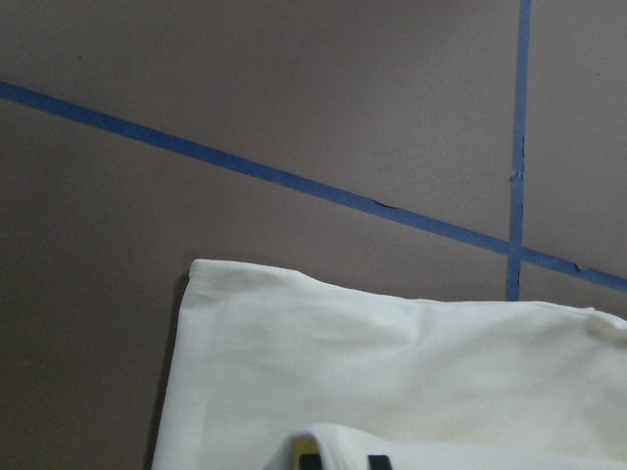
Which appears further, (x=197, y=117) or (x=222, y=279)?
(x=197, y=117)

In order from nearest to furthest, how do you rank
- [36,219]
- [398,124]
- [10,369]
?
1. [10,369]
2. [36,219]
3. [398,124]

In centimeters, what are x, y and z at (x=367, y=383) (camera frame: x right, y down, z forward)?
(2.9, 7.9, 24.7)

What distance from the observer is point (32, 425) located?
20.9cm

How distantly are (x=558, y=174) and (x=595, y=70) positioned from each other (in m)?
0.12

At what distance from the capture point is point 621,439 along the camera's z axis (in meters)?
0.28

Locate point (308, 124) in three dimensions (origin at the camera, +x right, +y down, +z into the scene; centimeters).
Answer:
(-0.4, -7.4, 29.9)

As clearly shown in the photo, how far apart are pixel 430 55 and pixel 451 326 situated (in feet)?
0.68

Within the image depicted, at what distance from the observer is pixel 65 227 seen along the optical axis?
0.24 metres

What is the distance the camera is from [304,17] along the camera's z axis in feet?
1.08

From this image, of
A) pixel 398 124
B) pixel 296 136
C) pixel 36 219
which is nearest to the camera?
pixel 36 219

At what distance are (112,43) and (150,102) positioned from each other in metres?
0.05

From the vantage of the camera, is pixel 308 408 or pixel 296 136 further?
pixel 296 136

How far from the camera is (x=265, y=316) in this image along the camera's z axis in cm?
24.6

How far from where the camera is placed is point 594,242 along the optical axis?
1.069 feet

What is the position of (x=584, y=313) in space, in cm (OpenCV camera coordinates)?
(17.5, 4.9, 29.5)

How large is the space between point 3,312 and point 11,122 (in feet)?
0.35

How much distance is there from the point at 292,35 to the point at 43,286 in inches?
8.85

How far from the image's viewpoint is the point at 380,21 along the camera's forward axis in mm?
345

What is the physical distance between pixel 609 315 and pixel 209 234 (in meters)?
0.27

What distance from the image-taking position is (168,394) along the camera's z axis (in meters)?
0.23

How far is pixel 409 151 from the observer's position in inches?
12.28

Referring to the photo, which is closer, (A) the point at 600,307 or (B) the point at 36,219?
(B) the point at 36,219
